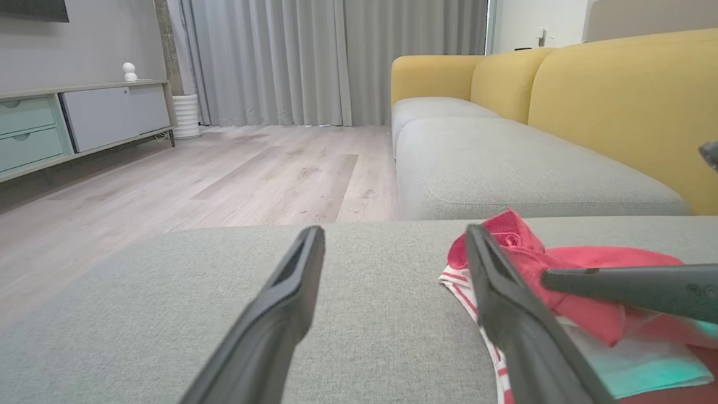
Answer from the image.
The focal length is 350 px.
How far away from the viewer does the spot at pixel (x=19, y=103) sit (feet)?
5.5 feet

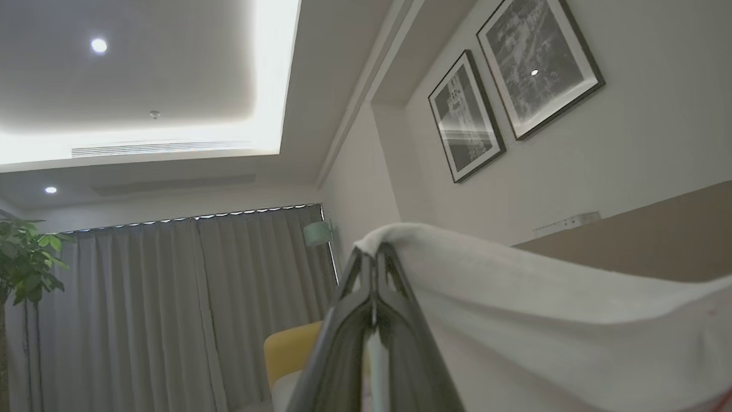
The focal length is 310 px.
How far away from the viewer does the spot at pixel (x=486, y=52) sit (feet)?
5.2 feet

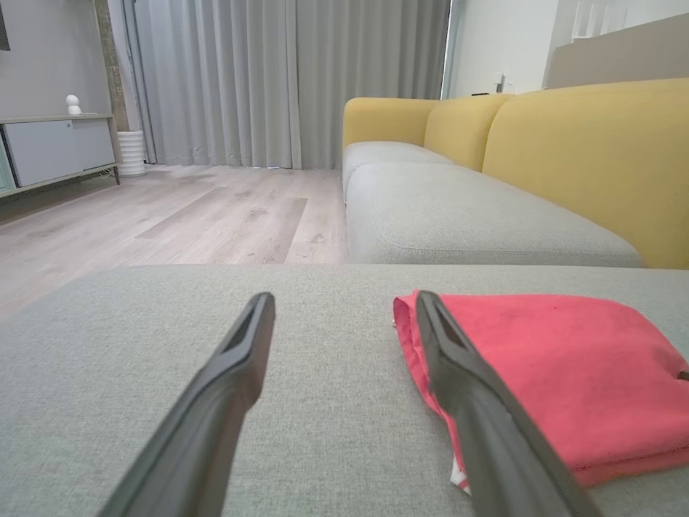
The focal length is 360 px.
How far away from the viewer does the spot at pixel (x=6, y=297) sit (feet)?
3.6 feet

